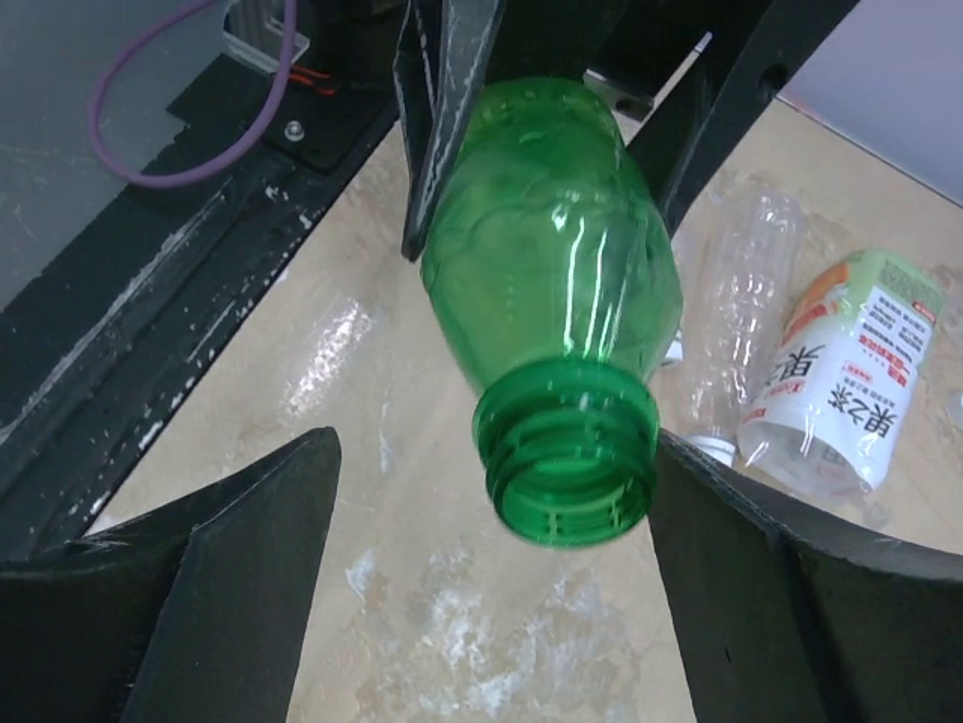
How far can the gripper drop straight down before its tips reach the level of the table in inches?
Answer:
8.8 in
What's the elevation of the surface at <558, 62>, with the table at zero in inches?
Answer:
9.0 in
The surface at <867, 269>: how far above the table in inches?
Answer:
2.9 in
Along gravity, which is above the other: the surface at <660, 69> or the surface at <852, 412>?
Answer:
The surface at <660, 69>
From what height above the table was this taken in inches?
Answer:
14.4 in
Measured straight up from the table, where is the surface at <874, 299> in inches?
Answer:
3.1 in
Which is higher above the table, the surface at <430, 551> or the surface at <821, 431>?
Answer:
The surface at <821, 431>
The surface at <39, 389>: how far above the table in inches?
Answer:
0.0 in
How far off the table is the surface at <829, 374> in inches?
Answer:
3.0 in
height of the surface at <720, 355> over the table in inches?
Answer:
0.6 in
